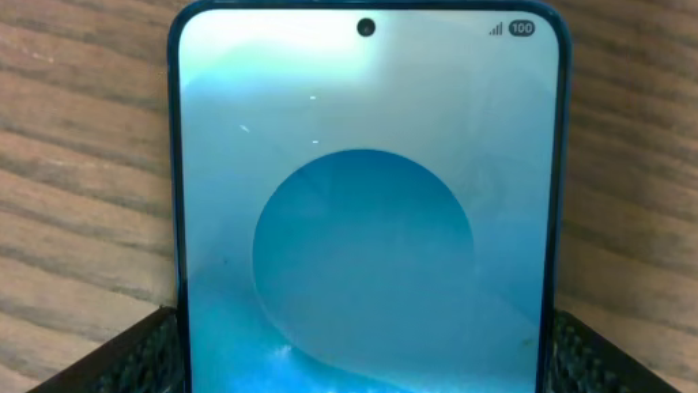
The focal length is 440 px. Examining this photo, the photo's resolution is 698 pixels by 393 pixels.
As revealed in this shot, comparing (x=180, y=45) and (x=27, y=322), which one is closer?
(x=180, y=45)

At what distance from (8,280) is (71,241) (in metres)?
0.02

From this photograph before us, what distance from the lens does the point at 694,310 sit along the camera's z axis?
9.5cm

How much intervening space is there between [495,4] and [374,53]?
0.078 ft

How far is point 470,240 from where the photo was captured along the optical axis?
0.281ft

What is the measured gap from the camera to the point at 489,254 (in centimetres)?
8.6

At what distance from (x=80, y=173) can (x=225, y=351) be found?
0.05 meters

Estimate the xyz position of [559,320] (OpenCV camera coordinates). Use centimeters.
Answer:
(4.4, 2.6, 9.1)

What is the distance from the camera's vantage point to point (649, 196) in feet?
0.30

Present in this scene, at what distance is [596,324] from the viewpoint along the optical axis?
9.6cm

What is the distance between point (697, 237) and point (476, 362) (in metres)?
0.06

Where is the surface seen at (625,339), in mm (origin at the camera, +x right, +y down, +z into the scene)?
(62, 32, 97)

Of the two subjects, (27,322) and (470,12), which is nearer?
(470,12)

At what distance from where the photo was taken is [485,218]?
0.279 feet

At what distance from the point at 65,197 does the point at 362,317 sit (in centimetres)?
6.9

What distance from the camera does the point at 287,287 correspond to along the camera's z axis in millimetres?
89

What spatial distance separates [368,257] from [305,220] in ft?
0.05

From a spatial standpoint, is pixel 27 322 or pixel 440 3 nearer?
pixel 440 3

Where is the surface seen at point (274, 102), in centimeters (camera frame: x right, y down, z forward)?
(-1.4, -1.8, 8.3)

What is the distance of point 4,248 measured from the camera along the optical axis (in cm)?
10.0

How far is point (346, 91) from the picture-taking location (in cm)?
8.2
